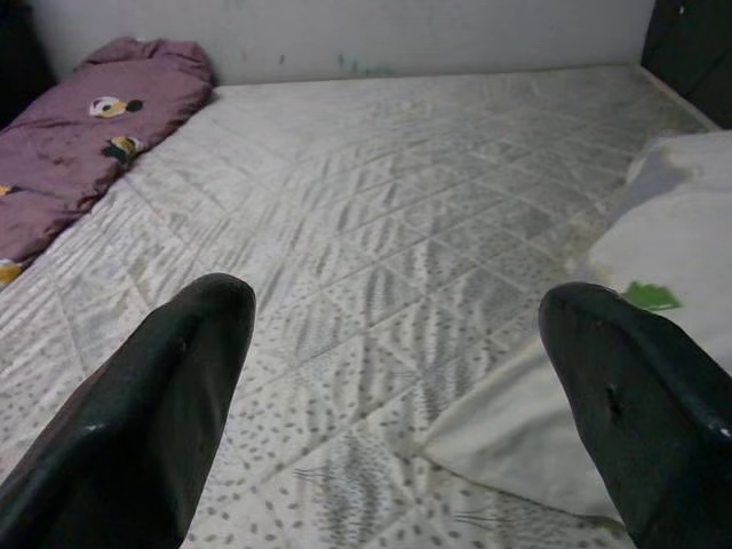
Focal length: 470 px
[request] how far between the spot at pixel (118, 400) and the spot at pixel (577, 213)
a: 0.77 meters b: 0.38 meters c: 0.09 meters d: 0.18 meters
[reply] a: 0.77 meters
[request] Along the viewing direction, how far away is the spot at pixel (118, 400)?
a: 0.04 meters b: 0.06 meters
[reply] b: 0.06 meters
[request] Is the spot at pixel (221, 278) nearer to the camera than the spot at pixel (443, 114), or the other way round?
a: the spot at pixel (443, 114) b: the spot at pixel (221, 278)
[reply] b: the spot at pixel (221, 278)
